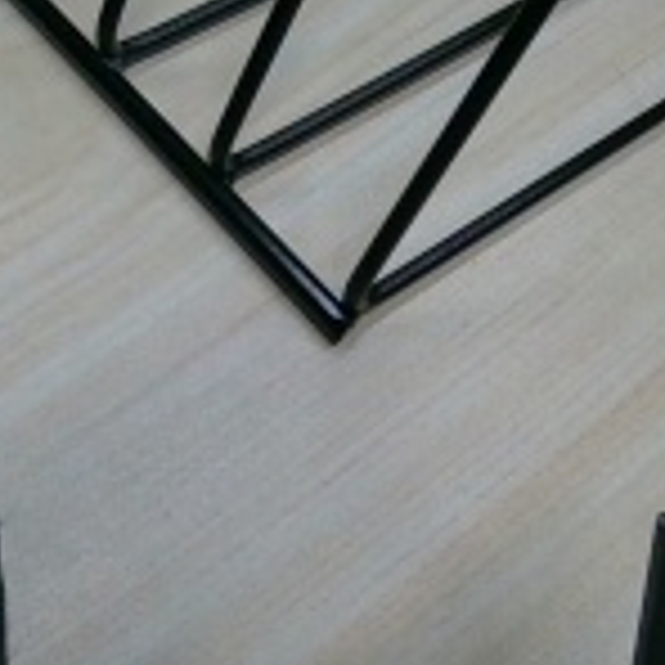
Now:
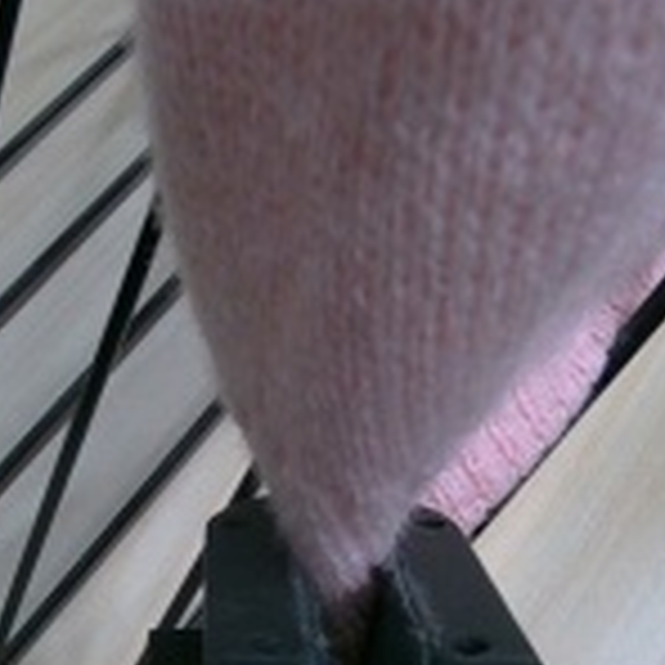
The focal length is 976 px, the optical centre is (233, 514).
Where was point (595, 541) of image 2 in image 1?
out of view
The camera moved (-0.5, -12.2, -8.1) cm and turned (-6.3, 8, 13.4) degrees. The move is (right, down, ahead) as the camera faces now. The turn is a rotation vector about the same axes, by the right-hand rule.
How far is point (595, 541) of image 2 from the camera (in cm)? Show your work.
In image 1: out of view, so can't triangulate
Depth ≈ 26.5 cm
